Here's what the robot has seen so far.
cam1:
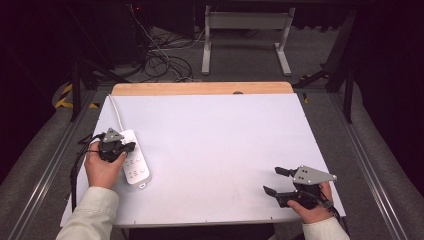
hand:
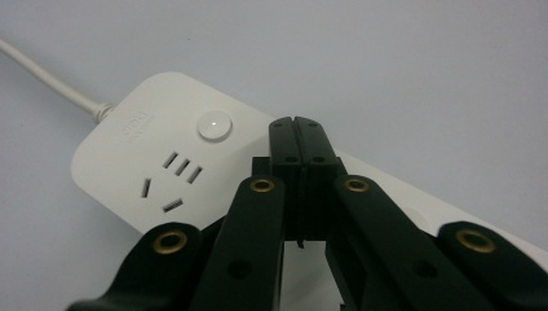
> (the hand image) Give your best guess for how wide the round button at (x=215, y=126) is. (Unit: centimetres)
1.5
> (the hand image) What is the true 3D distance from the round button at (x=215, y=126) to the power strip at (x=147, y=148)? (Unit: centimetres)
2.9
